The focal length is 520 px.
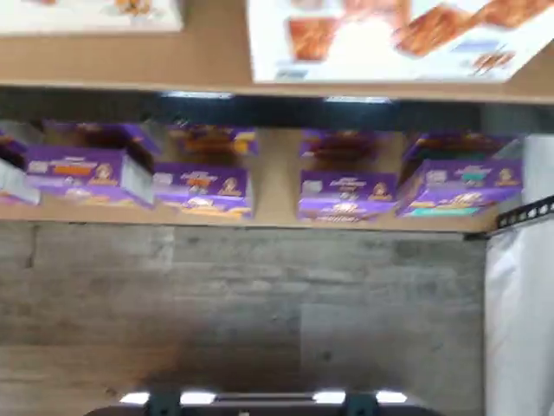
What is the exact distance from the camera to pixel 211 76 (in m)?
0.299

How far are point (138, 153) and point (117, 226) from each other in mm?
164

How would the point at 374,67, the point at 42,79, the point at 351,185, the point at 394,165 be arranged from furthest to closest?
the point at 394,165, the point at 351,185, the point at 42,79, the point at 374,67

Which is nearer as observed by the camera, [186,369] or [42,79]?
[42,79]

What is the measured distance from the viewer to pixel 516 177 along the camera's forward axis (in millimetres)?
747

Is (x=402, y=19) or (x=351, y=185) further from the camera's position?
(x=351, y=185)

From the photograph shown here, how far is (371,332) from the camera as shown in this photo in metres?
0.986

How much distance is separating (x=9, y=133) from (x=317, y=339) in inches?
25.19

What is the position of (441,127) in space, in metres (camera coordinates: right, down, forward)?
(0.105, -0.060, 0.349)

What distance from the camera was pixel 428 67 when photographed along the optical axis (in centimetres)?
27.3

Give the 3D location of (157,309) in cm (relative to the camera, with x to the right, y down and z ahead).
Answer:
(-24.2, 17.5, 99.5)

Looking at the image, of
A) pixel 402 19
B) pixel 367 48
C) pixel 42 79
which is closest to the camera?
pixel 402 19

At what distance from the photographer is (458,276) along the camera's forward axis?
999 millimetres

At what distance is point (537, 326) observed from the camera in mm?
875

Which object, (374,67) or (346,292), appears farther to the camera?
(346,292)

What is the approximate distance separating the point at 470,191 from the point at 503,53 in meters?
0.522

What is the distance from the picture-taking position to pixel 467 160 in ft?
2.470

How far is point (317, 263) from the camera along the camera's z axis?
39.53 inches

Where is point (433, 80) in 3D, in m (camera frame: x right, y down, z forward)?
(0.082, -0.076, 0.291)

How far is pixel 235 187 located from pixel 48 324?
0.511 metres

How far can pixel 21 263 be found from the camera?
1.011 metres

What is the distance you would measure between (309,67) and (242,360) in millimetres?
793

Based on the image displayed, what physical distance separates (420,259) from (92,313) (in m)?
0.634
